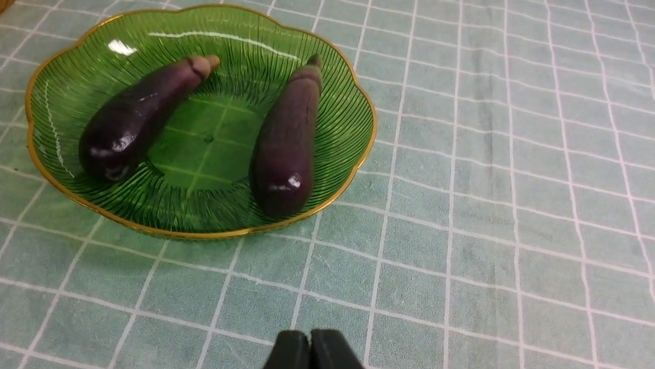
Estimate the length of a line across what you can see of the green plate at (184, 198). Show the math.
True size ≈ 24.7 cm
Edge pixels: (28, 133), (375, 111)
Size in the image = √((375 - 28)² + (133 - 111)²) = 348 px
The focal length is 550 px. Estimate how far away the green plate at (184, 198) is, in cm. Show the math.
Depth = focal length · true size / size in the image = 550 · 24.7 / 348 = 39.0 cm
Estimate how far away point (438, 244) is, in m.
0.391
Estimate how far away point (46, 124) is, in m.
0.387
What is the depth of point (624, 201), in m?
0.436
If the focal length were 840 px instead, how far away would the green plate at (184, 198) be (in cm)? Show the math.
Depth = focal length · true size / size in the image = 840 · 24.7 / 348 = 59.6 cm
